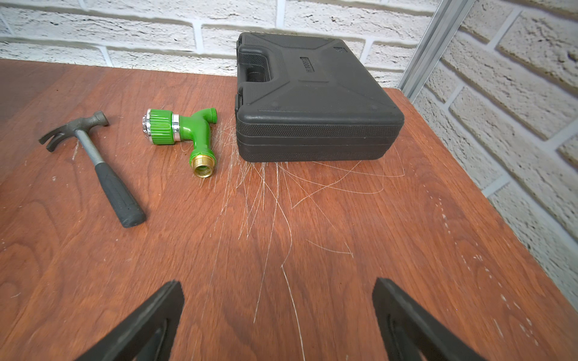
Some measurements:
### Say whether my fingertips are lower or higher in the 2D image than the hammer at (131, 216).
lower

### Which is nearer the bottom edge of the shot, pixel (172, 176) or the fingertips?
the fingertips

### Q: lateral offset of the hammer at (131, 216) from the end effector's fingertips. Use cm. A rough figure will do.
13cm to the left

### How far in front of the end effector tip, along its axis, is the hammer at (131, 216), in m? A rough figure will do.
about 0.08m

